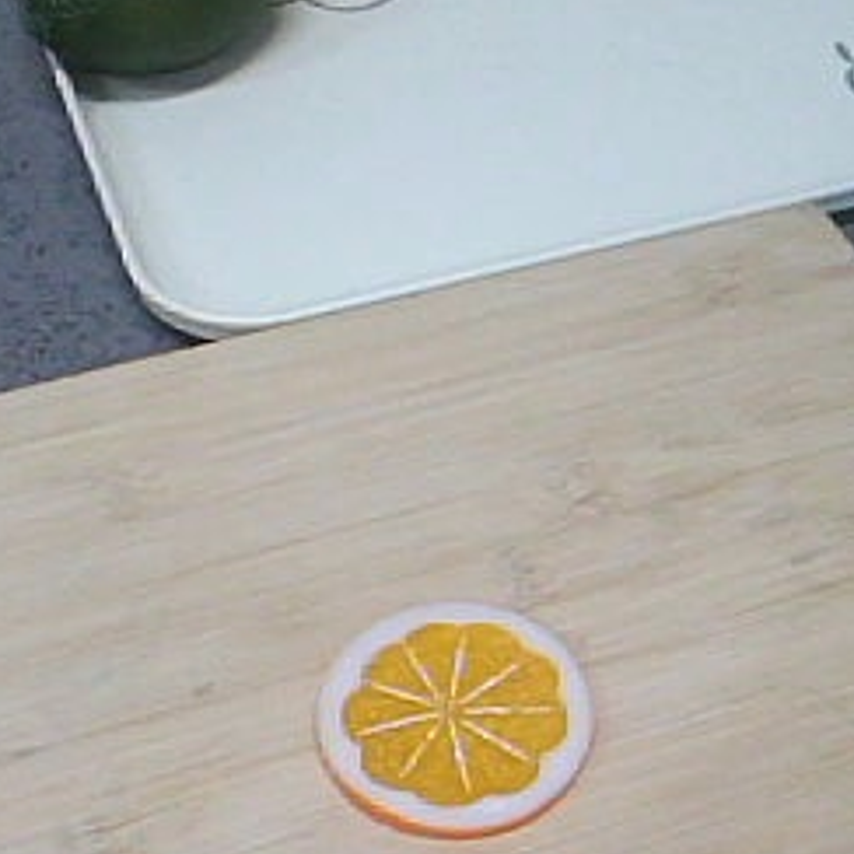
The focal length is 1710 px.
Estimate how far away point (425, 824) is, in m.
0.334
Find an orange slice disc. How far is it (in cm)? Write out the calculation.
Pixel: (453, 708)
Endpoints: (316, 719), (593, 719)
Apparent size = 593 − 316 = 277 px
Actual size ≈ 5.7 cm
Depth = focal length × actual size / apparent size = 1710 × 5.7 / 277 = 35.2 cm
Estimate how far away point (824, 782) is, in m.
0.345
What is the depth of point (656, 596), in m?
0.377
